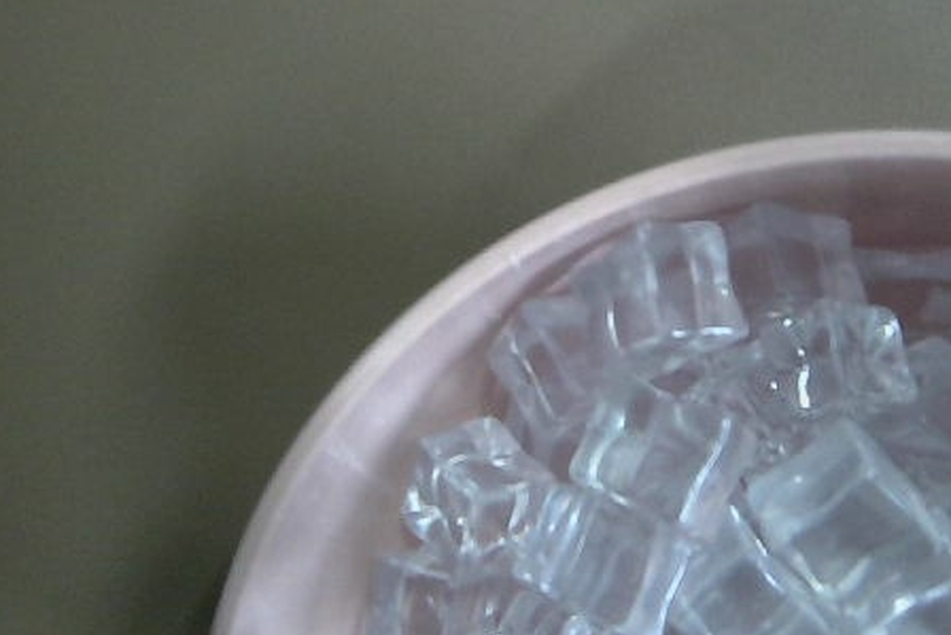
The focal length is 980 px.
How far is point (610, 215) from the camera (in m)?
0.14
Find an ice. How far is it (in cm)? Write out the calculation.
Position in the image: (928, 285)
Edges: (918, 249), (918, 340)
Span in the image = 340 − 249 = 91 px
Actual span ≈ 1.8 cm
Distance = focal length × actual span / span in the image = 980 × 1.8 / 91 = 19.4 cm
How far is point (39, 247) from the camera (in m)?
0.24
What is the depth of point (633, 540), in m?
0.18
